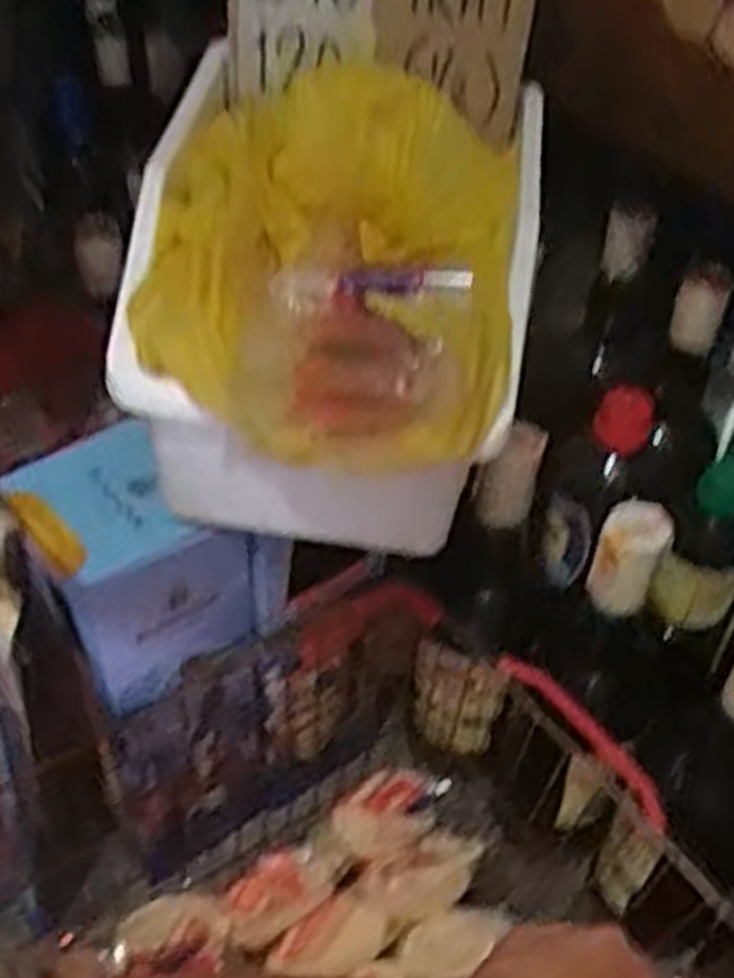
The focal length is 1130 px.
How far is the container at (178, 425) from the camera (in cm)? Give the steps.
Edges: (227, 45), (162, 491)
Real size: about 22.3 cm
Size in pixels = sqrt((227 - 162)^2 + (491 - 45)^2) = 451 px
Depth = focal length * real size / size in pixels = 1130 * 22.3 / 451 = 55.9 cm
